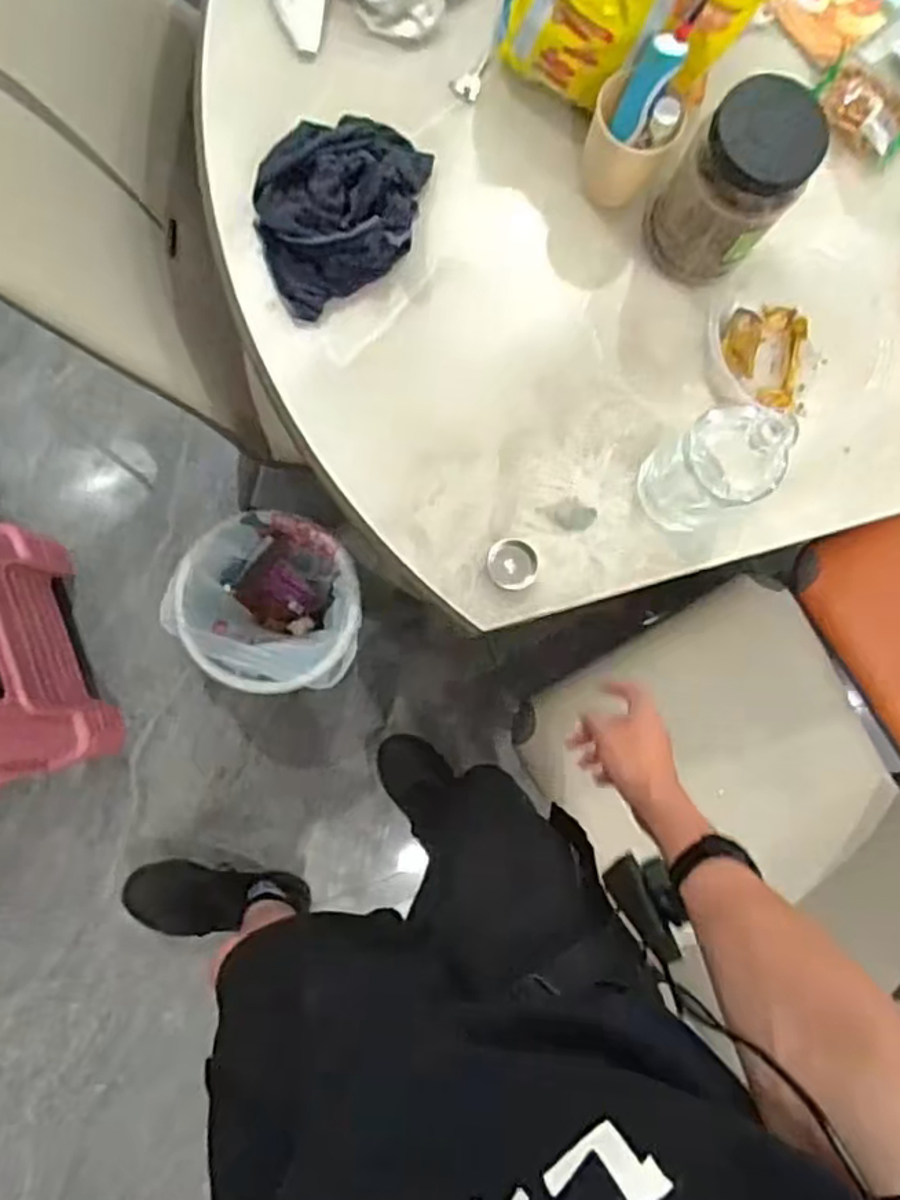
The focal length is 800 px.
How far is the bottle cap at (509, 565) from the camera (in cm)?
72.8
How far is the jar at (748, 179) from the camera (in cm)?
69.0
